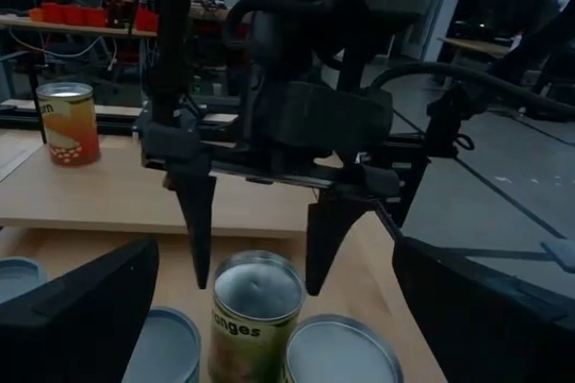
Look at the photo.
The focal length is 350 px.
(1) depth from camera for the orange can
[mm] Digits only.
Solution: 422
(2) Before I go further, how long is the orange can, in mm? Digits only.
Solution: 109
